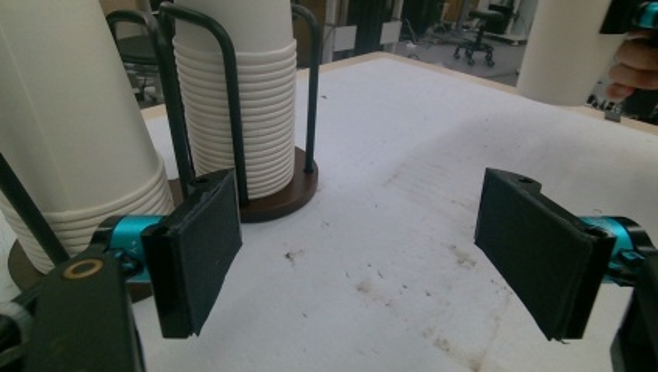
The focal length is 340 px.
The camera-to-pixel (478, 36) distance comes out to 135.6 inches.
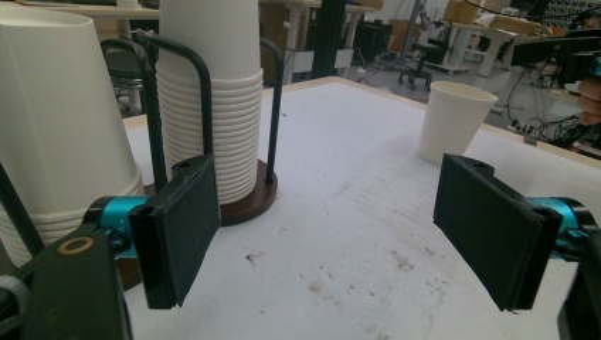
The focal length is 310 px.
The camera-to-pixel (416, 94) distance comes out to 124.5 inches.
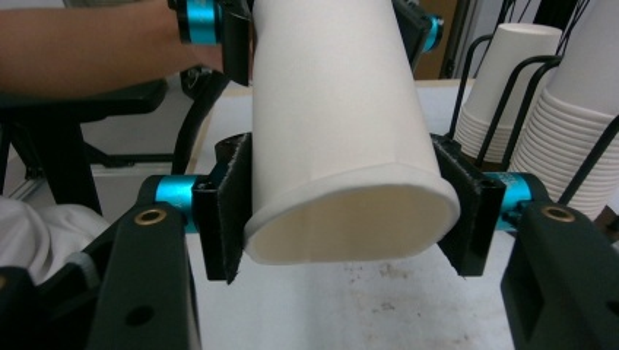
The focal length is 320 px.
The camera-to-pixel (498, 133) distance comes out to 12.8 inches.
